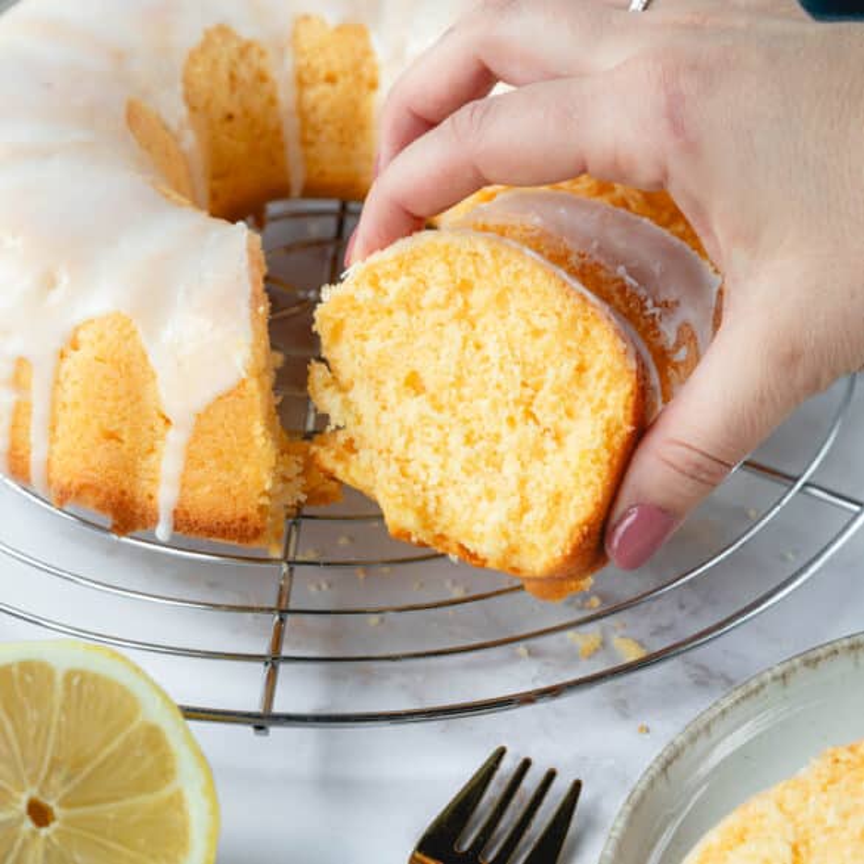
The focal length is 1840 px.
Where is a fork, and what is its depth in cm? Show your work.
Position in the image: (479, 844)
Opposite edges: (411, 854), (578, 798)
Size in pixels = sqrt((578 - 411)**2 + (854 - 798)**2) = 176 px
Physical size ~ 3.2 cm
Depth = focal length * physical size / size in pixels = 1840 * 3.2 / 176 = 33.5 cm
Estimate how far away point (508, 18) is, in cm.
36.9
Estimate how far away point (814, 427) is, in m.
0.437
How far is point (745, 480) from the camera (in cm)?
42.1
